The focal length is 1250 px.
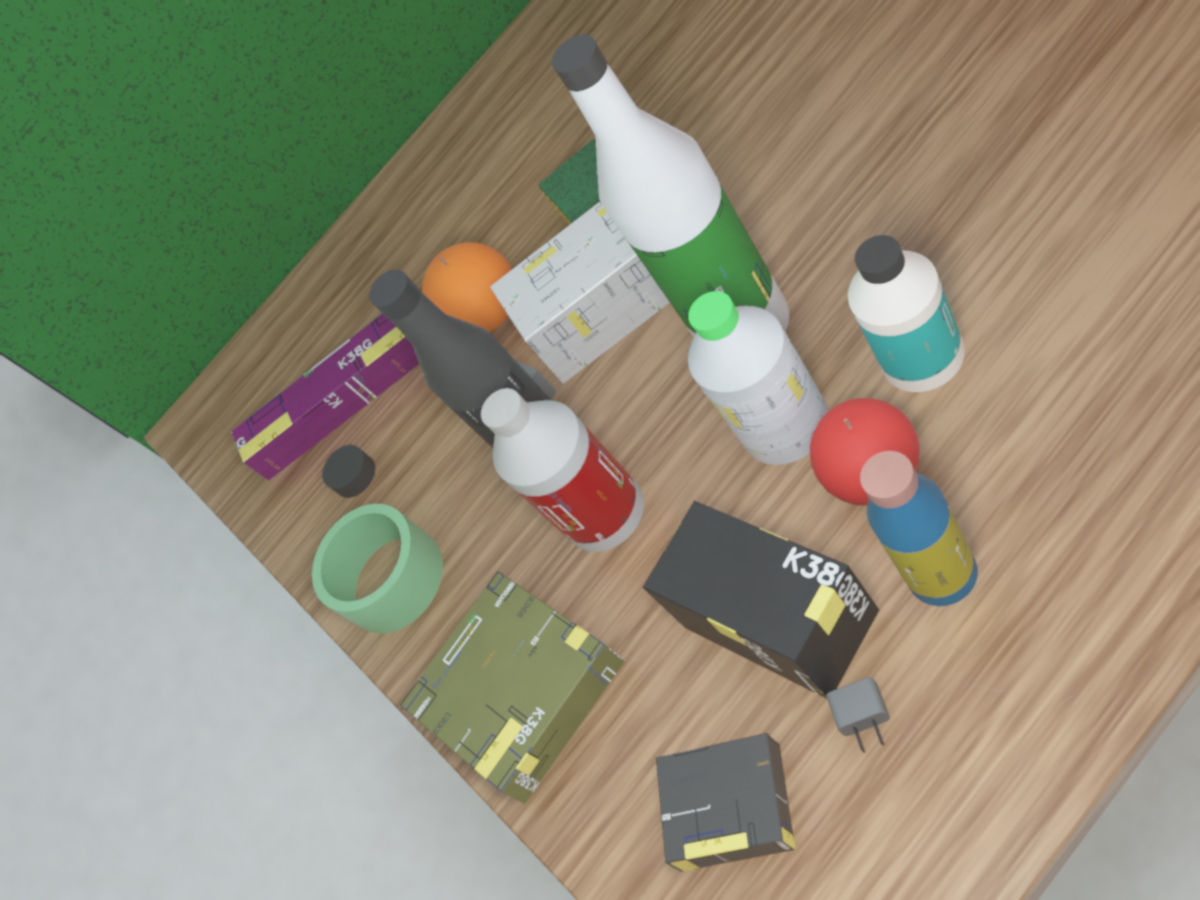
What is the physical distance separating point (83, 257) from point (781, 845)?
2.710 ft

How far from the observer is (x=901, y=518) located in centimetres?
72.1

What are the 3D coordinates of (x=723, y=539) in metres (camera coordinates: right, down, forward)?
(0.080, 0.058, 0.815)

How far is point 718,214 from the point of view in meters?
0.86

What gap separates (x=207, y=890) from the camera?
1.74 metres

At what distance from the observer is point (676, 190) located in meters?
0.82

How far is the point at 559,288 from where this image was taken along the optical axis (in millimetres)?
1003

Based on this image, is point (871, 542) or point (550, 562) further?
point (550, 562)

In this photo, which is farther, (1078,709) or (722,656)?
(722,656)

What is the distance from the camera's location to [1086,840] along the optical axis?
1.28 meters

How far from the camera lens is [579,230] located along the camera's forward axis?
3.362 ft

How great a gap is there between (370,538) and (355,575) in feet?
0.11

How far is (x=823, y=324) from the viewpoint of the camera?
37.71 inches

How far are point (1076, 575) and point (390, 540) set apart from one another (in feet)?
1.77

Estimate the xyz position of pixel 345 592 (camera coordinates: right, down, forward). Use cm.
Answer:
(-20.8, 11.6, 102.1)

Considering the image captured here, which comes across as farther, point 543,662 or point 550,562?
point 550,562

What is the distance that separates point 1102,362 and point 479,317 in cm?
49.7
